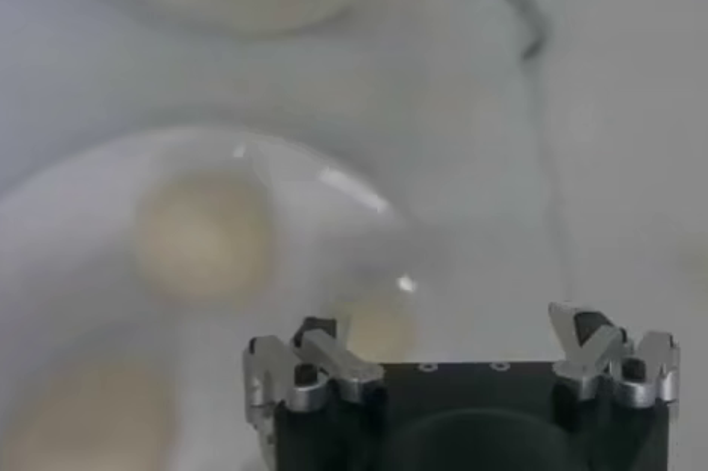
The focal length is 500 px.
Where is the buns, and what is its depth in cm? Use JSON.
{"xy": [204, 236], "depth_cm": 32.0}
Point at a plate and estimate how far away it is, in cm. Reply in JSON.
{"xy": [32, 219], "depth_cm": 26.6}
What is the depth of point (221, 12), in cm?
36.7
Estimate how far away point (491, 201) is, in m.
0.47
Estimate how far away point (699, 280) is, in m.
0.40
